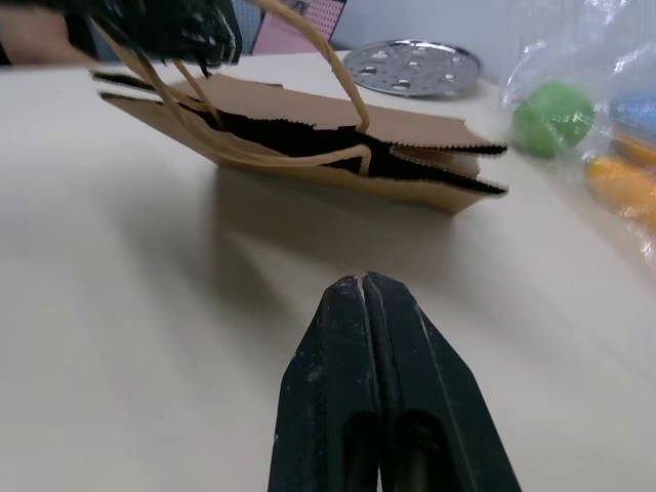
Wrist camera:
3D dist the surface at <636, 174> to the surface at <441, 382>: 39.1 cm
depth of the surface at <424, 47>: 69.0 cm
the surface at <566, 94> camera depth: 40.3 cm
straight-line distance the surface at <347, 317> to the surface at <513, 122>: 43.2 cm
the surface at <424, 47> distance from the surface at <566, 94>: 35.2 cm
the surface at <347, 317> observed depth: 7.2 cm
